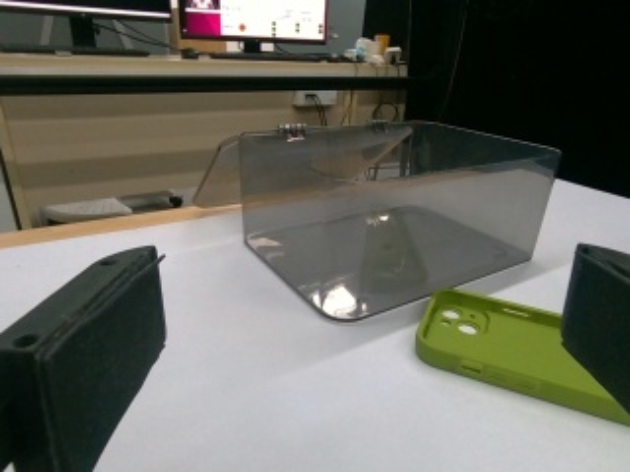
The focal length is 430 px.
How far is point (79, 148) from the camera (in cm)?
129.4
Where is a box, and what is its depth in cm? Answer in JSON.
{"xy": [394, 209], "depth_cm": 26.7}
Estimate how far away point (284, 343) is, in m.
0.264
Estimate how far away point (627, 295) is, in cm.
7.5
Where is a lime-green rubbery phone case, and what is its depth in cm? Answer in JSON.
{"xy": [487, 339], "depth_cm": 27.0}
